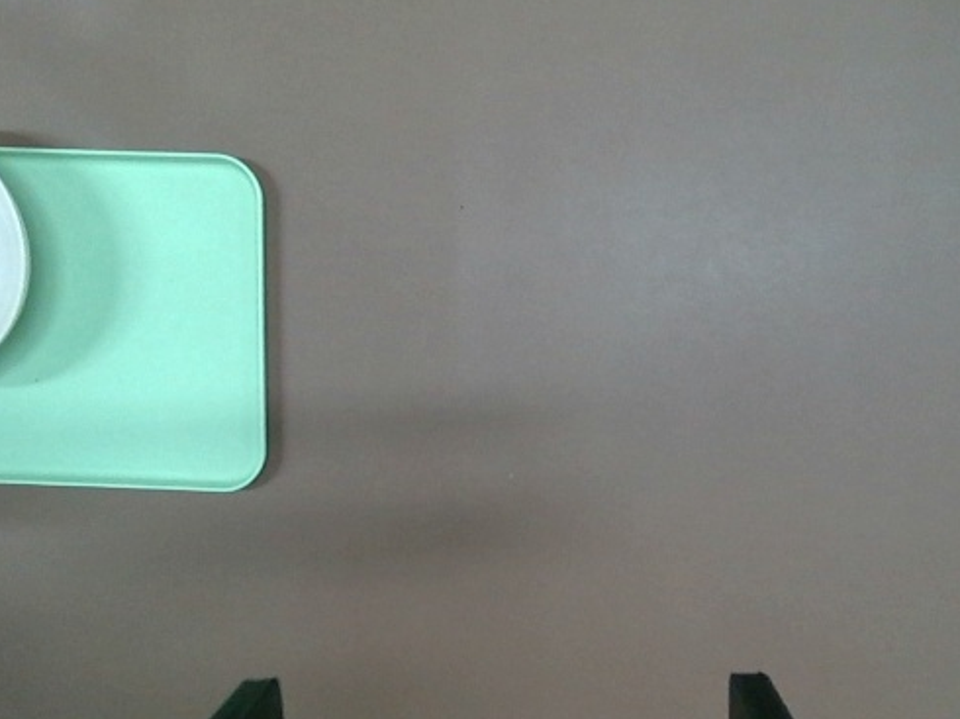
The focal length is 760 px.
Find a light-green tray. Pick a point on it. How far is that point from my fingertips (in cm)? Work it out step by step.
Where the fingertips would meet: at (507, 686), depth ~ 16.4 cm
Light-green tray: at (124, 379), depth ~ 60.7 cm
Forward = object depth - fingertip depth = 60.7 - 16.4 = 44.3 cm
Right of the fingertips ~ -33.8 cm
Down from the fingertips ~ -8.5 cm
Straight-line distance = sqrt(forward**2 + right**2 + down**2) = sqrt(44.3**2 + (-33.8)**2 + (-8.5)**2) = 56.4 cm
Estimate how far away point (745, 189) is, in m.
0.581
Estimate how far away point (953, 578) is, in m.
0.615
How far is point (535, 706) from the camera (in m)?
0.637
